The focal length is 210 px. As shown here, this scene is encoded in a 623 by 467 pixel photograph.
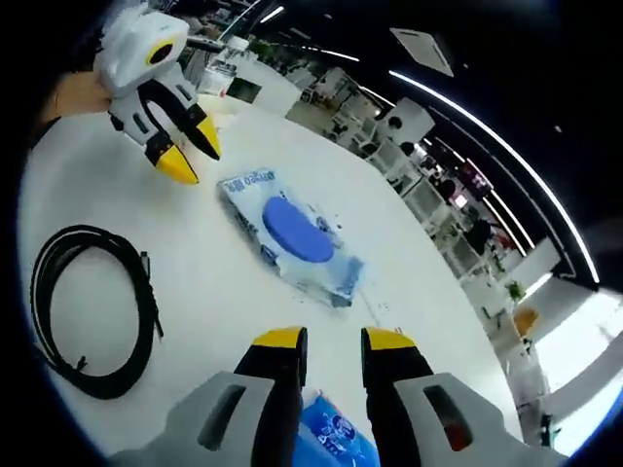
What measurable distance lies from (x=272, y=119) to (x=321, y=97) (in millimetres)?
4996

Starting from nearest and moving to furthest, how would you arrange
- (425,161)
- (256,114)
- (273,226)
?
(273,226), (256,114), (425,161)

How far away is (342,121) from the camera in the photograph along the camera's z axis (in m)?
4.010

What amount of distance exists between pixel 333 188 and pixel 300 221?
0.219 m

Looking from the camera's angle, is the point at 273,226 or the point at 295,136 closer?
the point at 273,226

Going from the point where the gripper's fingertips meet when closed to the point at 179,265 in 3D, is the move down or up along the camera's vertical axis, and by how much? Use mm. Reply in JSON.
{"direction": "up", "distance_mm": 30}

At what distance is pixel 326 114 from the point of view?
436.9cm

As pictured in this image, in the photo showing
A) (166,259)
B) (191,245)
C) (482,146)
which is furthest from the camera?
(482,146)

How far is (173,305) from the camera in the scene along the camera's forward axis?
0.123 m

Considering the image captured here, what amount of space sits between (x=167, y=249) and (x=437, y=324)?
0.474 meters

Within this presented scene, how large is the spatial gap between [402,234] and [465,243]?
2034mm

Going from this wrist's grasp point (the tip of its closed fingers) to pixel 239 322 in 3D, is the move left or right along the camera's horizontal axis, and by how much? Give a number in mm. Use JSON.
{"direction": "left", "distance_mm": 90}

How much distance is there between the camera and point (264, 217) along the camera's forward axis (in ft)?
0.791

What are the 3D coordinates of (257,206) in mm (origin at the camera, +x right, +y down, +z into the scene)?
(-95, -39, 253)

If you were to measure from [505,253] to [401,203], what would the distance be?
5.138m

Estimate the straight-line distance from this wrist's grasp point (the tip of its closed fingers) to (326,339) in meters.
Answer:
0.091

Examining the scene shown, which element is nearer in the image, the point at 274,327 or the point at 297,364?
the point at 297,364

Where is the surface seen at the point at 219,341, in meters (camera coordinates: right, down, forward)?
(-0.089, 0.083, 0.132)

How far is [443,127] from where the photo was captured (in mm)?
4205

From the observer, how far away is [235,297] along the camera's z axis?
0.168 m

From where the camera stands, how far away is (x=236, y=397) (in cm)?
4.8

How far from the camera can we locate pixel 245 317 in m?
0.162

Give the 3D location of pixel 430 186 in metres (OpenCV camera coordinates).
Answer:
(1.234, -0.630, 2.308)

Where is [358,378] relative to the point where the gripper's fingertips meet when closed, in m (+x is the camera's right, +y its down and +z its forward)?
(0.018, 0.099, 0.057)

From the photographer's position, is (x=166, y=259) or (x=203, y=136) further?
(x=203, y=136)

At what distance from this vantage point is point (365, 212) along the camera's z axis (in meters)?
0.501

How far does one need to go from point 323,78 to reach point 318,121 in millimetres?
1373
